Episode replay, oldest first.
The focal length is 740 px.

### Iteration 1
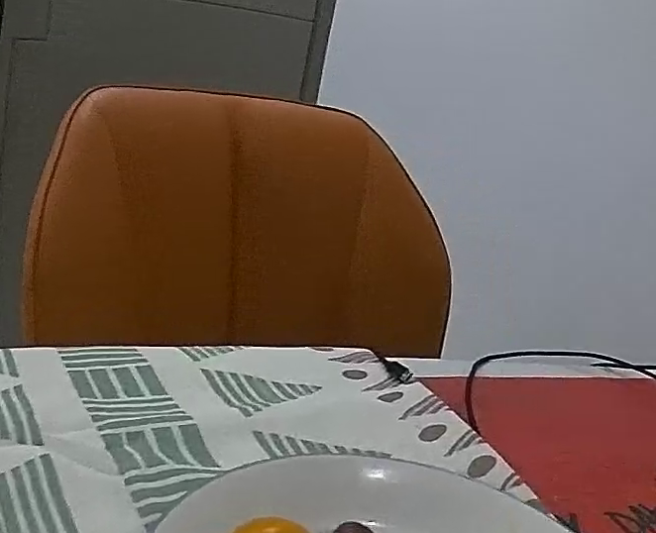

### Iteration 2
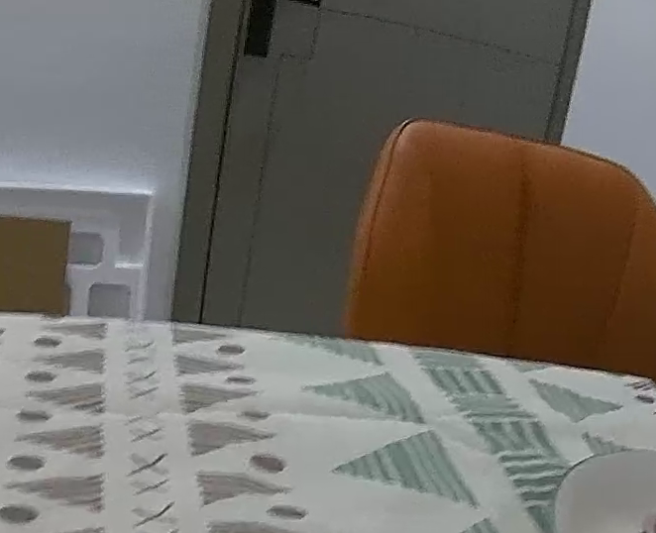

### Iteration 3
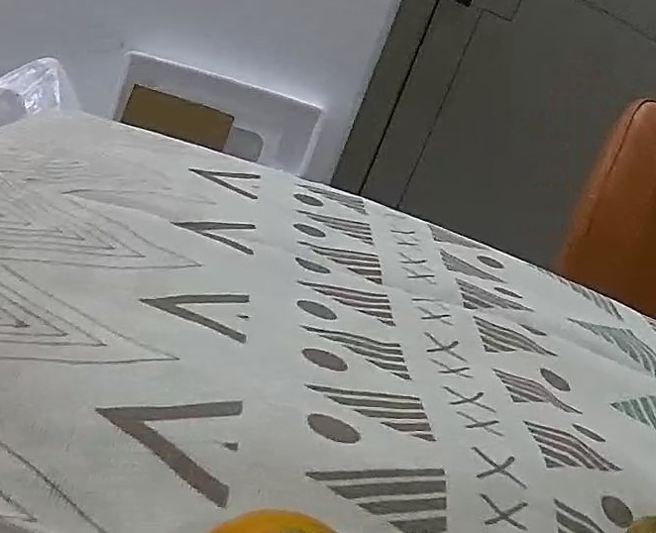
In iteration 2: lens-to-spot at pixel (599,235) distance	840 millimeters
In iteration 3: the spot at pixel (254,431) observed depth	219 millimeters
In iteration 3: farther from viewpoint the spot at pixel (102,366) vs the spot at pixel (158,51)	the spot at pixel (158,51)
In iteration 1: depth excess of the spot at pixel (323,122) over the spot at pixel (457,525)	505 millimeters
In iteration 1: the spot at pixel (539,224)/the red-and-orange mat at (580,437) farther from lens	the spot at pixel (539,224)
